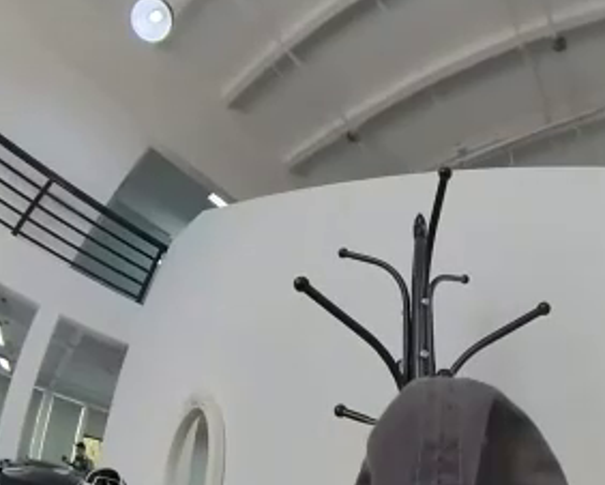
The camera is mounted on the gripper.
### distance camera pixel (275, 110)
(Unit: metres)
I'd say 5.86 meters.

### the depth at pixel (159, 387) (metres)?
Roughly 2.08 meters from the viewpoint.

### Please tell me the depth of pixel (335, 252) as seen from the camera. (Unit: metres)
Close to 1.34 meters.

### Work out how far pixel (513, 76) is from the camera's viewpoint. (Unit: metres)
Looks like 4.08 meters.

### Along the viewing direction, how far away is pixel (449, 33) (metres)?
It's roughly 4.14 meters from the lens.

### Tell me the distance between the camera and pixel (337, 97). (Unit: metres)
Approximately 5.40 meters.

### What is the distance between the camera and pixel (207, 181) (metres)?
The depth is 5.54 meters.

